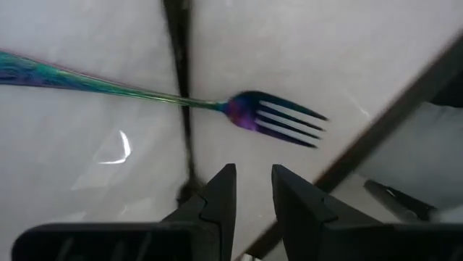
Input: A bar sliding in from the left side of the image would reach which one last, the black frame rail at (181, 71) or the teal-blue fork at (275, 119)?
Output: the teal-blue fork
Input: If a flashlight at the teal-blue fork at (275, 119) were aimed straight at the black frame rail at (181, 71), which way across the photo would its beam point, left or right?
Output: left
